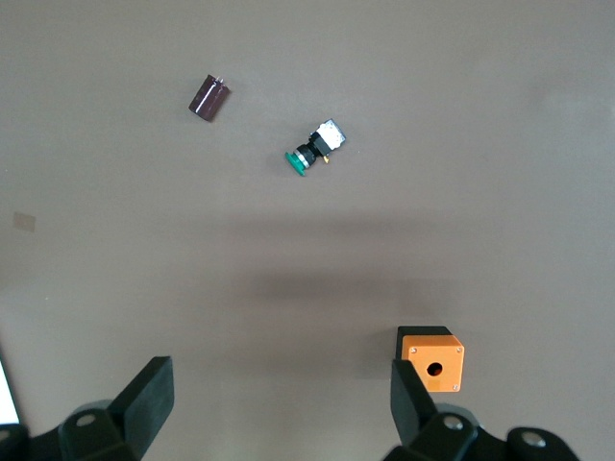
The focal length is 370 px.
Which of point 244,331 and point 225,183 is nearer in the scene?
point 225,183

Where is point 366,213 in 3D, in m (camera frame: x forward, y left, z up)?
(0.530, -0.081, 0.026)

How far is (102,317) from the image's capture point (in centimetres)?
55.3

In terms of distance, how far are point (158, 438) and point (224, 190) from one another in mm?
420

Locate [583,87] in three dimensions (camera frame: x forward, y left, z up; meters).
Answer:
(0.502, -0.373, 0.197)

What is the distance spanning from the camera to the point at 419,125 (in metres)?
0.507

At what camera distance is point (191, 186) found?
0.517 meters

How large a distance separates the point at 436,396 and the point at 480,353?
0.322 ft

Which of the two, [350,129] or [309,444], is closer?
[350,129]

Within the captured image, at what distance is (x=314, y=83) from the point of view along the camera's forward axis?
1.617ft

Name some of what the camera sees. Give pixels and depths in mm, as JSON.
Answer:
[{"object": "green-capped button", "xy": [313, 151], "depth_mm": 492}, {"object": "orange box", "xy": [432, 360], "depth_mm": 513}, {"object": "dark maroon cylinder", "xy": [209, 96], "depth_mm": 473}]

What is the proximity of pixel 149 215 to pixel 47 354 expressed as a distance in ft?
0.908

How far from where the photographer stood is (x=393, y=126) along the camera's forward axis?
19.94 inches

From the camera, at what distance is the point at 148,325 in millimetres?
557

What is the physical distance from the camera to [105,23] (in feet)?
1.551

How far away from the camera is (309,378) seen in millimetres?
581

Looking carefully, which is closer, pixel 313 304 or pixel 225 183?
pixel 225 183

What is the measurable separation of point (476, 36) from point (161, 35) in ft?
1.347
